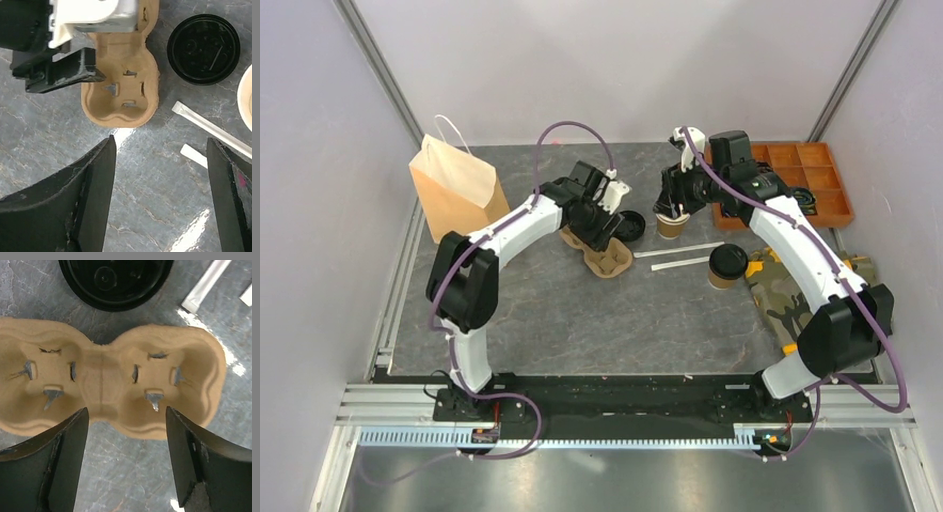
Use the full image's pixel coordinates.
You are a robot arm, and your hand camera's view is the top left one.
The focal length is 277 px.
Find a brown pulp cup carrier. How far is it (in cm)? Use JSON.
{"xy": [120, 87], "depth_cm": 39.7}
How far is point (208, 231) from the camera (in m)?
0.356
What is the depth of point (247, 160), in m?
0.350
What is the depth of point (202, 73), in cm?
35.1
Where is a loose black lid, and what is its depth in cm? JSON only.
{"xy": [203, 49], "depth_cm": 35.8}
